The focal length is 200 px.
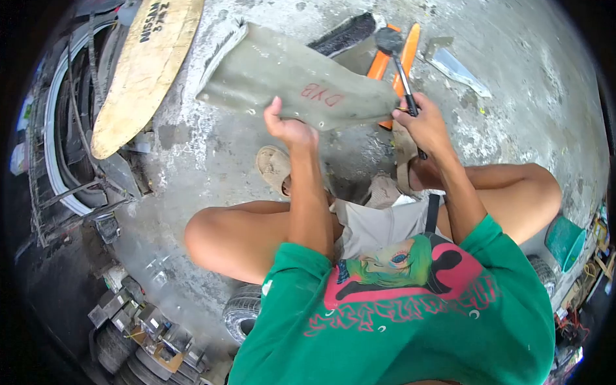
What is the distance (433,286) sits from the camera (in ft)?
0.734

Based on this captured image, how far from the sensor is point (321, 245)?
0.340 m

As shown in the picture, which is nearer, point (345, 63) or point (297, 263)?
point (297, 263)

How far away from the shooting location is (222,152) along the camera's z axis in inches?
29.10

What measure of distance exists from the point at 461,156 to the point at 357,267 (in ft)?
1.901

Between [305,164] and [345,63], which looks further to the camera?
[345,63]

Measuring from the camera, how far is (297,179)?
1.132 feet

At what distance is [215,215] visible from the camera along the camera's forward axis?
14.23 inches

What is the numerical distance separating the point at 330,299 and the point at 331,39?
0.664m

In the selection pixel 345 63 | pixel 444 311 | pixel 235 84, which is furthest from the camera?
pixel 345 63

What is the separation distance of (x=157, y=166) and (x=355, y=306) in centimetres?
109.1

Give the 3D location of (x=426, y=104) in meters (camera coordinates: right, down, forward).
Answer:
(0.199, -0.153, 0.274)

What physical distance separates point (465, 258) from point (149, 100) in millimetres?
1061

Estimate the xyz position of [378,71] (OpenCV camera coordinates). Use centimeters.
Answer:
(20.7, -37.0, 50.2)

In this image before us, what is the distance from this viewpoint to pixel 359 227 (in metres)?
0.422

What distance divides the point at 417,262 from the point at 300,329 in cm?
21.2

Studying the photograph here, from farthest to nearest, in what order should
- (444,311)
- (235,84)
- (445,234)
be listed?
1. (445,234)
2. (235,84)
3. (444,311)

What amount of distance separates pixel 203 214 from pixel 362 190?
1.650 ft

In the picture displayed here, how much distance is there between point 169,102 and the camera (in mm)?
698

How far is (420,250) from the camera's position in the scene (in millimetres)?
288

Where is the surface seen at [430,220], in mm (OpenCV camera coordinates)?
(258, 57, 363)

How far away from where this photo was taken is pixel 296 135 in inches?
12.50
